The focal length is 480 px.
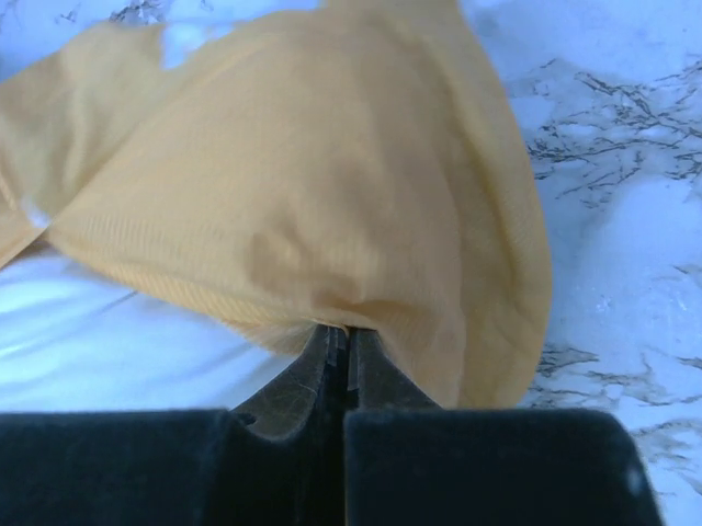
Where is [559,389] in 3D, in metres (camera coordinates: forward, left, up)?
(0.277, -0.125, -0.075)

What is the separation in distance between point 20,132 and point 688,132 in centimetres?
29.9

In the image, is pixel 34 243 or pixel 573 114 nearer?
pixel 34 243

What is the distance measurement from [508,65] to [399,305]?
176mm

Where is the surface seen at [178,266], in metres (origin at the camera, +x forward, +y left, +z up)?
(0.148, 0.053, -0.001)

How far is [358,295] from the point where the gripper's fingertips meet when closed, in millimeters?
14

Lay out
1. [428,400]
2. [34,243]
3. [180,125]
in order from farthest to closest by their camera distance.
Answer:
[34,243]
[180,125]
[428,400]

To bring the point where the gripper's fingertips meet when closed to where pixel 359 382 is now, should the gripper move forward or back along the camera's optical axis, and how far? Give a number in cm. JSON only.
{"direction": "back", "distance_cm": 6.0}

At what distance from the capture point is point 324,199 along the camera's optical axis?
14.1 centimetres

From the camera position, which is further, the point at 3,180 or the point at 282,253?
the point at 3,180

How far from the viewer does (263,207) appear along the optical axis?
14.0 centimetres

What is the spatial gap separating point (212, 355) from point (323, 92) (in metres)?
0.095

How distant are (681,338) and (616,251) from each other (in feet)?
0.186

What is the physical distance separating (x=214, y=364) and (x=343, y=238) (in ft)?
0.218

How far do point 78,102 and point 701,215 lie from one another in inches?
11.45

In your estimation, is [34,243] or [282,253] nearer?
[282,253]

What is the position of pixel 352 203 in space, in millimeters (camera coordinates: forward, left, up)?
(142, -1, 18)

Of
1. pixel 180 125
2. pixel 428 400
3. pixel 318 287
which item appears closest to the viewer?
pixel 428 400

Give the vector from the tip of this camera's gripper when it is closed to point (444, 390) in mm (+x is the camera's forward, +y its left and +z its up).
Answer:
(18, -33, -26)

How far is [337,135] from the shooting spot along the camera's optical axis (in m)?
0.146

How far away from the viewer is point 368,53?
0.160 metres

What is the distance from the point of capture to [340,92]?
0.150 metres

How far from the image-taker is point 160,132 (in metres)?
0.163

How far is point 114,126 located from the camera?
191 millimetres

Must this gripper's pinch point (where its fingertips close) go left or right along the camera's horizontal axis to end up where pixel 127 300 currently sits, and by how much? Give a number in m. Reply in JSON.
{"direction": "left", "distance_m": 0.080}

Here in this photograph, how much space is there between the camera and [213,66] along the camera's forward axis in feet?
0.568

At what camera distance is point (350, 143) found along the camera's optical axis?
146 millimetres
